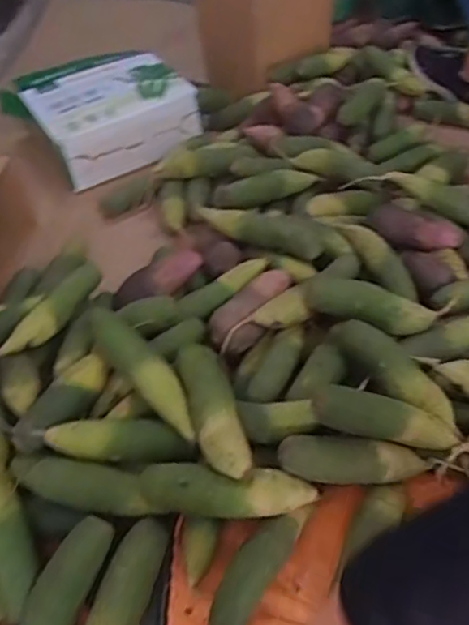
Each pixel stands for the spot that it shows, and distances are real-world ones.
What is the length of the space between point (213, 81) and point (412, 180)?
89.7cm

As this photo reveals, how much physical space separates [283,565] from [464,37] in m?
1.602

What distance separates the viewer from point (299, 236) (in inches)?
37.78

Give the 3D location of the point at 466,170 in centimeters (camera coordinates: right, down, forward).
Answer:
(53.8, -32.9, 127.9)

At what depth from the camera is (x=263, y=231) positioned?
0.978 meters

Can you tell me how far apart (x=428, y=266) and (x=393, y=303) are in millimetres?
175

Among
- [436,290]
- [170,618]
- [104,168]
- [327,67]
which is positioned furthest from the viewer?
[327,67]

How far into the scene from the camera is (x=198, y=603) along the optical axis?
2.333 ft

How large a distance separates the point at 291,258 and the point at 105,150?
59.4 centimetres

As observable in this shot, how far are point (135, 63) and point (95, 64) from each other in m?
0.120

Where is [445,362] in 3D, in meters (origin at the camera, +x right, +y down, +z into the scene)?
(0.295, 0.070, 0.786)

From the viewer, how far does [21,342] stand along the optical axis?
0.869m

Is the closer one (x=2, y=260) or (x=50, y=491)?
(x=50, y=491)

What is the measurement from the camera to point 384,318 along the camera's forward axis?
87.0cm

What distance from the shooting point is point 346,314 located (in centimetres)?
84.3

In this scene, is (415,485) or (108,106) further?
(108,106)

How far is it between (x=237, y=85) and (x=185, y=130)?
0.372m

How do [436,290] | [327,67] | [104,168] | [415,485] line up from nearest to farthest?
[415,485] → [436,290] → [104,168] → [327,67]

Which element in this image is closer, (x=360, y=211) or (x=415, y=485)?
(x=415, y=485)

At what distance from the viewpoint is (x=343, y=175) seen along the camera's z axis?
120.2 cm

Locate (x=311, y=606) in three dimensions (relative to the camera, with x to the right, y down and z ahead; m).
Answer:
(0.095, 0.361, 0.708)

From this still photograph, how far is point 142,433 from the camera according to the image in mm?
760

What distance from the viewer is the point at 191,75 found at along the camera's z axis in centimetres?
185.8
